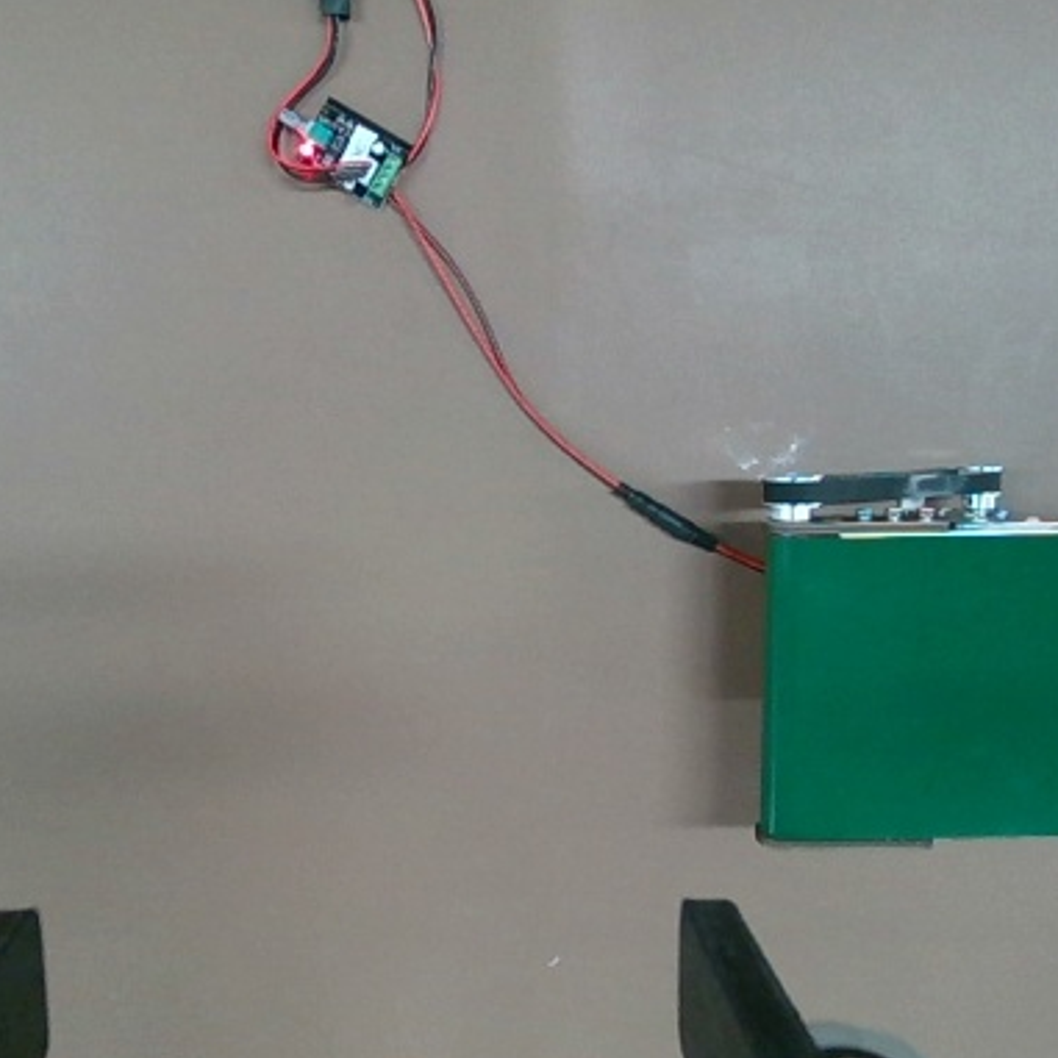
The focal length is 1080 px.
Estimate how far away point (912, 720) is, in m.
0.505
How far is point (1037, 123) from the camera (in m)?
0.531
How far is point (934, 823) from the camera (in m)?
0.509
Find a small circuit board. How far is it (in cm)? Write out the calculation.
Position in the image: (337, 134)
Edges: (309, 127), (395, 178)
Apparent span = √((395 − 309)² + (178 − 127)²) = 100 px
Actual span ≈ 4.9 cm
Distance from the camera = focal length × actual span ÷ apparent span = 1080 × 4.9 ÷ 100 = 52.9 cm
